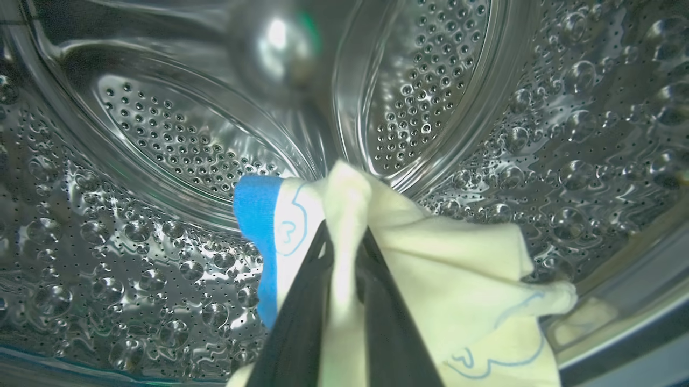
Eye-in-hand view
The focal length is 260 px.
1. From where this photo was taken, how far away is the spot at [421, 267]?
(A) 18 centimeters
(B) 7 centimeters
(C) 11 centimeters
(C)
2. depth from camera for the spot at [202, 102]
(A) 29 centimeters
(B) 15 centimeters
(A)
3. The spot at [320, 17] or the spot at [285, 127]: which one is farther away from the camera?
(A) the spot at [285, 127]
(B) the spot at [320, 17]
(A)
